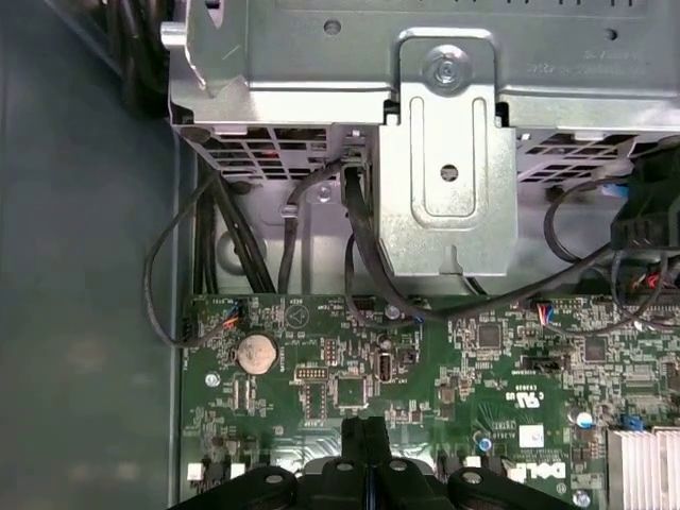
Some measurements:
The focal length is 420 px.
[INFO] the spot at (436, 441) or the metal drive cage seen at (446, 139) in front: The metal drive cage seen at (446, 139)
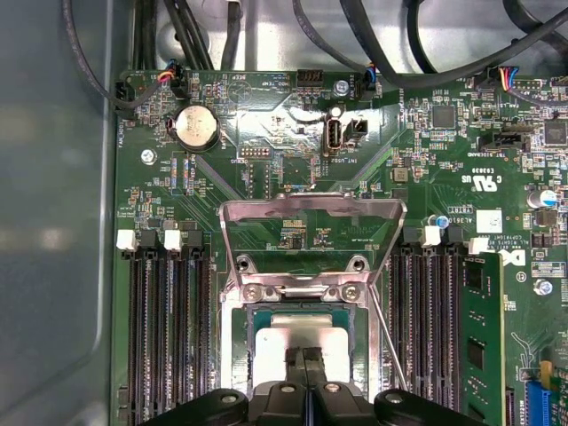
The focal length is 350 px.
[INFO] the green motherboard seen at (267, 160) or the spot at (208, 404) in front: The spot at (208, 404)
